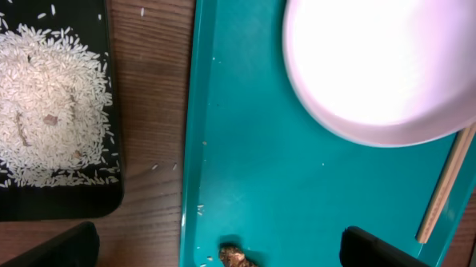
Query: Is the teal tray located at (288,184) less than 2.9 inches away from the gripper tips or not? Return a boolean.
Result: false
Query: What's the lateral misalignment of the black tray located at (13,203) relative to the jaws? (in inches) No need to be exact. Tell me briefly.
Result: I'd say 7 inches to the left.
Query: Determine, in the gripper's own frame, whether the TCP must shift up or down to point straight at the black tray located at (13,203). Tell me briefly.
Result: Move down.
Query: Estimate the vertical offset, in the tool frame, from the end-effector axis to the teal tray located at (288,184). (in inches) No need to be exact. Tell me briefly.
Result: Move the gripper 3 inches down.
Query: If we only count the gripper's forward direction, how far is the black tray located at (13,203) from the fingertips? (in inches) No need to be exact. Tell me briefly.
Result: Estimated 4 inches.
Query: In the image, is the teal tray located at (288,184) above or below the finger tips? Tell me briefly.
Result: The teal tray located at (288,184) appears above the finger tips in the image.
